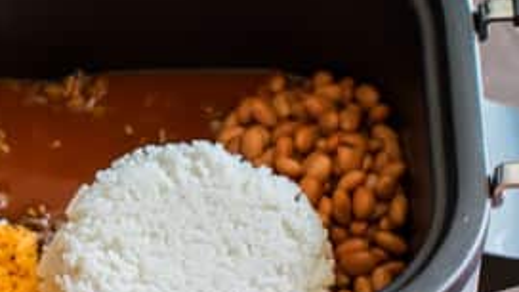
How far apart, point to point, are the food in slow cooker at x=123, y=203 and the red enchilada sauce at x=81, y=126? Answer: 10.0 centimeters
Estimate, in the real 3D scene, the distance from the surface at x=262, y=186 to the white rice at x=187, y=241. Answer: 4.7 centimeters
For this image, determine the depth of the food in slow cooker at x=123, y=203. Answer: 114.6 centimeters
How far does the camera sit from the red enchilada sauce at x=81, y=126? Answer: 123.7 centimeters
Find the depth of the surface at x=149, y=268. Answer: 112.1 centimeters
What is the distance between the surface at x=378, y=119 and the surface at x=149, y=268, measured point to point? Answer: 14.8 centimeters
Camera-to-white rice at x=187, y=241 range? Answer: 113.2 centimeters
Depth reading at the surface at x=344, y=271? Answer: 114.8 centimeters
